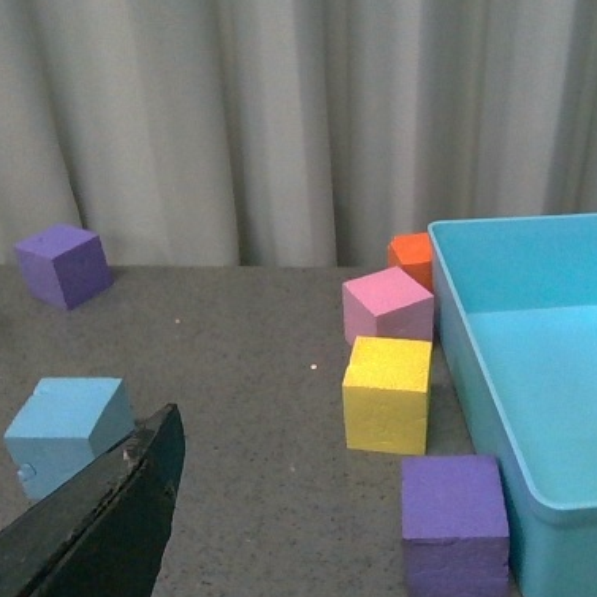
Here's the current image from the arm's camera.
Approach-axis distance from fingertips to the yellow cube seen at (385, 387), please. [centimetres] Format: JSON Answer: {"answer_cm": 26.2}
